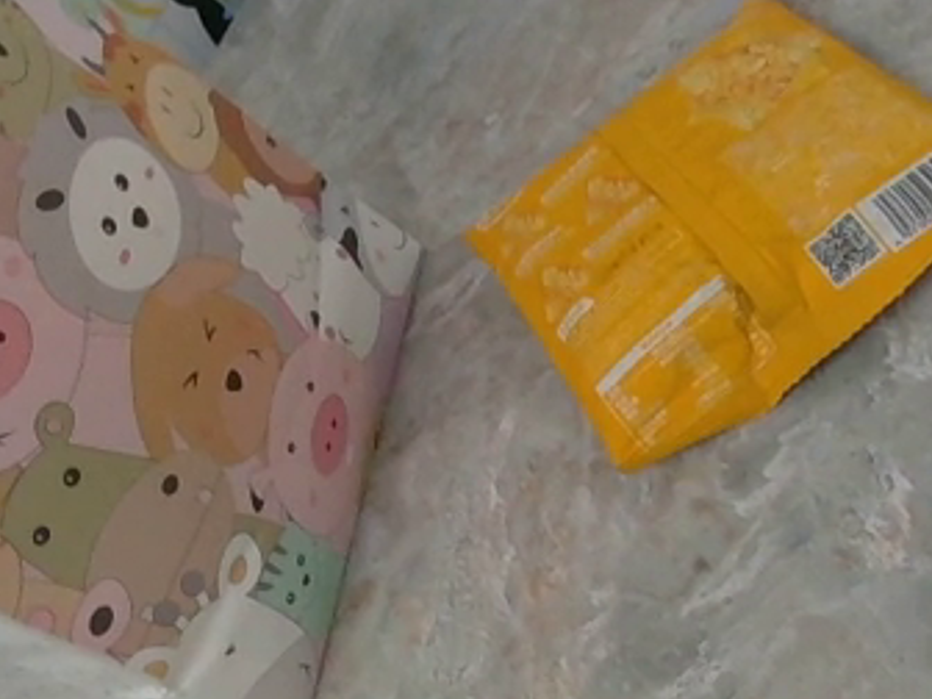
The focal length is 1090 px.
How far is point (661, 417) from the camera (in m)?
0.30
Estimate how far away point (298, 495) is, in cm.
36.3
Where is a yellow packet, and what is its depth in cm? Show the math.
Pixel: (780, 184)
Edge pixels: (562, 367), (906, 84)
Apparent size = sqrt((906 - 562)^2 + (367 - 84)^2) = 445 px
Physical size: about 12.6 cm
Depth = focal length * physical size / apparent size = 1090 * 12.6 / 445 = 30.9 cm
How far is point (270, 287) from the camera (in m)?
0.36
